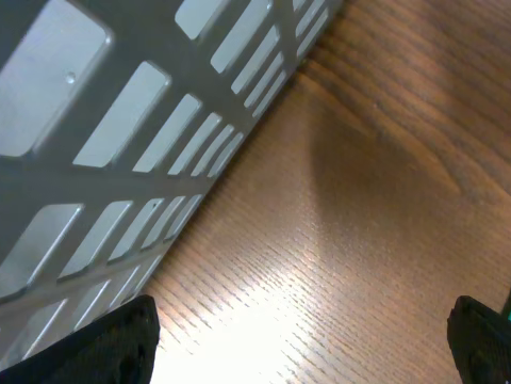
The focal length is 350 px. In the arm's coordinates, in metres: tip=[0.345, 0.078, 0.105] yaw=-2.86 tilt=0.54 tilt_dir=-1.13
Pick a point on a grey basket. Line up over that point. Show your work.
Grey basket: pixel (118, 65)
Where the gripper would land: (317, 263)
Offset right in the picture: about -0.042 m
Offset up in the picture: about 0.062 m
Picture right, in the arm's axes = (cos(yaw), sin(yaw)) = (cos(-2.86), sin(-2.86)) = (-0.961, -0.278)
Picture up, in the arm's axes = (-sin(yaw), cos(yaw)) = (0.278, -0.961)
Move = offset right * picture right + offset up * picture up = -0.042 * (-0.961, -0.278) + 0.062 * (0.278, -0.961) = (0.058, -0.048) m
Target = tip + move = (0.345, 0.078) + (0.058, -0.048) = (0.403, 0.030) m
Length of the move = sqrt(0.058^2 + (-0.048)^2) = 0.075 m
Lined up before moving (within 0.02 m)? 0.075 >= 0.02, so no
